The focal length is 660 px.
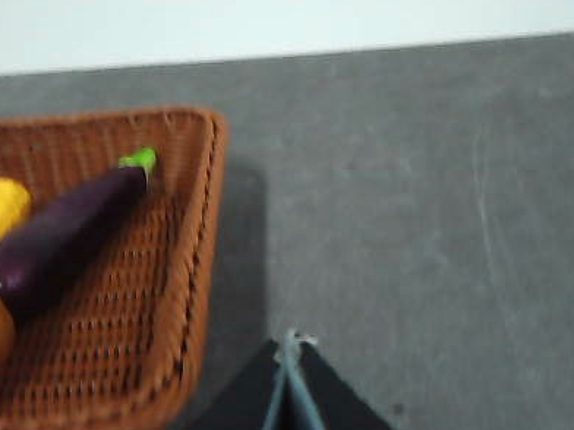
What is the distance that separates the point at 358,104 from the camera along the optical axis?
60.2cm

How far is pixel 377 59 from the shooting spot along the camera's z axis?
2.298 ft

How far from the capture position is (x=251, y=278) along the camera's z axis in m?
0.392

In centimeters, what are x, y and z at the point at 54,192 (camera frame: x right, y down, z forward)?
(-16.1, -1.6, 46.1)

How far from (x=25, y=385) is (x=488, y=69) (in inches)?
20.40

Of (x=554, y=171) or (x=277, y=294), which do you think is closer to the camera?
(x=277, y=294)

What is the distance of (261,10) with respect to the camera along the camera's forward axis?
700 millimetres

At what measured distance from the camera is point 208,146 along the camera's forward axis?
406 millimetres

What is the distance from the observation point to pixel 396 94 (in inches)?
24.26

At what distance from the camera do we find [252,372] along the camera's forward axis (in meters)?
0.110

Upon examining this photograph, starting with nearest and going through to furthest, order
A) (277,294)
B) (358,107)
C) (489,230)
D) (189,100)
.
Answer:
1. (277,294)
2. (489,230)
3. (358,107)
4. (189,100)

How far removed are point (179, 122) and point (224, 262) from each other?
0.107m

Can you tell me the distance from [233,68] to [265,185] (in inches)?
10.36

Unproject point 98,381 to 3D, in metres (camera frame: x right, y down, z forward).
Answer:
(-0.088, 0.078, 0.310)

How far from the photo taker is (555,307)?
0.351 meters

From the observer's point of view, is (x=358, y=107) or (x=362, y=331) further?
(x=358, y=107)

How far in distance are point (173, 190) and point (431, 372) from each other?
222 millimetres

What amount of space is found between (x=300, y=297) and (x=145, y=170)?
0.140 m

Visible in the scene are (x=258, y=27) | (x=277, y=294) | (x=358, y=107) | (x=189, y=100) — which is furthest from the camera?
(x=258, y=27)

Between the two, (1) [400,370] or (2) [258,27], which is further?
(2) [258,27]

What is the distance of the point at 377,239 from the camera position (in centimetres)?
41.8

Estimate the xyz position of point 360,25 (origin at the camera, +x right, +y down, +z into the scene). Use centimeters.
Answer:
(7.9, -20.3, 71.0)

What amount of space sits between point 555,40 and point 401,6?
0.557ft
